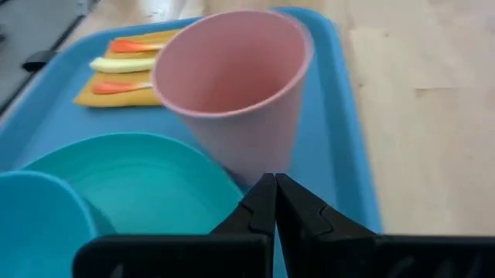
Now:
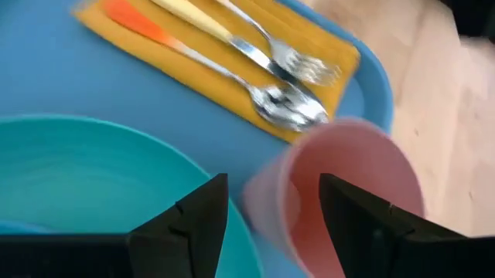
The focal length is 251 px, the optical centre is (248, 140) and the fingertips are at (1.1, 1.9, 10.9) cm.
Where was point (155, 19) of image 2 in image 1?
[121, 80]
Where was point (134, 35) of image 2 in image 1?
[113, 95]
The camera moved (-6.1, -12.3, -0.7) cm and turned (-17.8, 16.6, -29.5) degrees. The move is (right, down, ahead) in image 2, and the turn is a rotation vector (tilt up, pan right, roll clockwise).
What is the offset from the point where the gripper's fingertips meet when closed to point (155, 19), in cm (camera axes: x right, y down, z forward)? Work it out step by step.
In image 1: (121, 80)
Lens distortion: small
Corrected for the turn = (121, 80) rotated by (17.8, -16.6, 29.5) degrees = (70, -144)
Parallax in y = -144 - 19 = -163 px
Pixels from centre = -144 - 140 = -284 px
Depth = (focal length * move down - pixels from centre * move ahead) / parallax = (251 * (-12.3) - (-284) * (-0.7)) / (-163) = (-3087.3 - 198.8) / (-163) = -3286.1 / (-163) = 20.2 cm
Right of the camera = (x - centre x) * depth / focal length = (155 - 248) * 20.2 / 251 = -7.5 cm
Down from the camera = (y - centre y) * depth / focal length = (19 - 140) * 20.2 / 251 = -9.7 cm
From the fingertips = (right, down, depth) - fingertips = (-7.5, -9.7, 20.2) - (1.1, 1.9, 10.9) = (-8.6, -11.6, 9.3) cm
Between the fingers? no
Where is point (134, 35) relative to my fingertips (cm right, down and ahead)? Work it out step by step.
In image 1: (113, 95)
Lens distortion: small
Corrected for the turn = (113, 95) rotated by (17.8, -16.6, 29.5) degrees = (49, -130)
Parallax in y = -130 - 35 = -165 px
Pixels from centre = -130 - 140 = -270 px
Depth = (focal length * move down - pixels from centre * move ahead) / parallax = (251 * (-12.3) - (-270) * (-0.7)) / (-165) = (-3087.3 - 189) / (-165) = -3276.3 / (-165) = 19.9 cm
Right of the camera = (x - centre x) * depth / focal length = (134 - 248) * 19.9 / 251 = -9.0 cm
Down from the camera = (y - centre y) * depth / focal length = (35 - 140) * 19.9 / 251 = -8.3 cm
From the fingertips = (right, down, depth) - fingertips = (-9.0, -8.3, 19.9) - (1.1, 1.9, 10.9) = (-10.1, -10.2, 9.0) cm
Between the fingers? no
